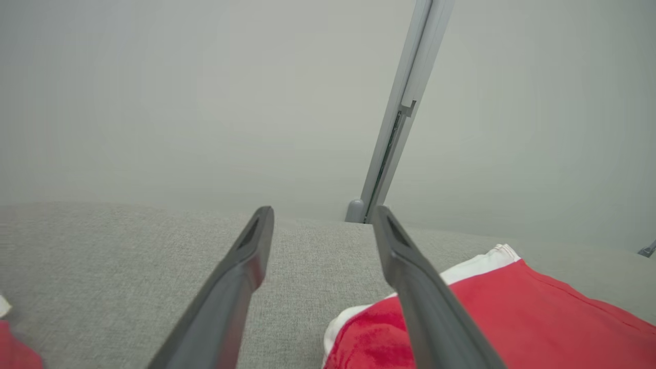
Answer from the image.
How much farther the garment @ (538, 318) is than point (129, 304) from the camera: 4cm.
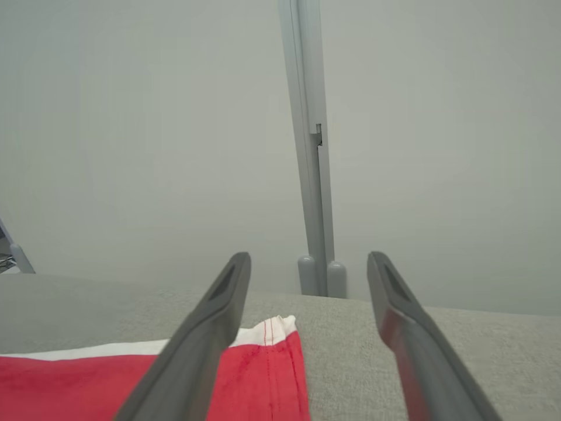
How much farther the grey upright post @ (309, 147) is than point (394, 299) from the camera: 44cm.
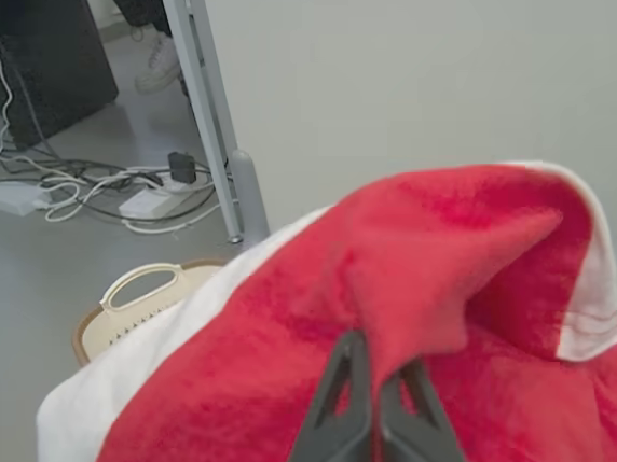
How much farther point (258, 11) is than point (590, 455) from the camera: 62cm.
